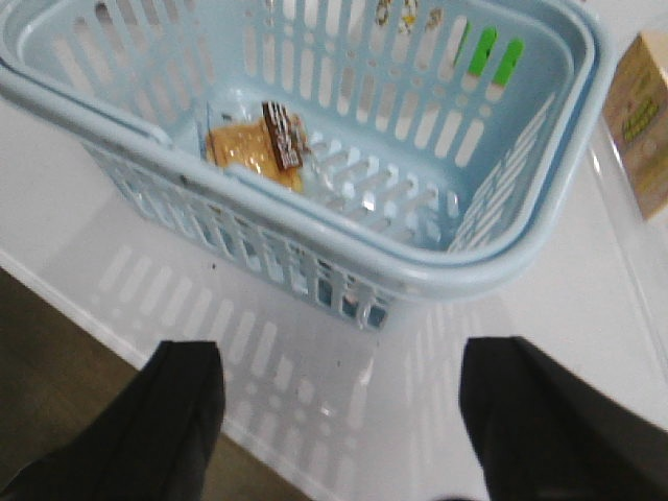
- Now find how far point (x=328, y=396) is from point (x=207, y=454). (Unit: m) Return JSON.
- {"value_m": 0.275}
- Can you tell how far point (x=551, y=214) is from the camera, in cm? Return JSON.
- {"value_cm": 22.9}
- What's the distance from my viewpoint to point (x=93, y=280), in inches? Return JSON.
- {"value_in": 15.7}
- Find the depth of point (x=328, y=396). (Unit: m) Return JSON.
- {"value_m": 0.366}
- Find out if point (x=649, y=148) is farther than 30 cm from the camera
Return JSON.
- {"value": true}
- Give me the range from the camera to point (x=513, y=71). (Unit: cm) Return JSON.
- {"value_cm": 34.9}
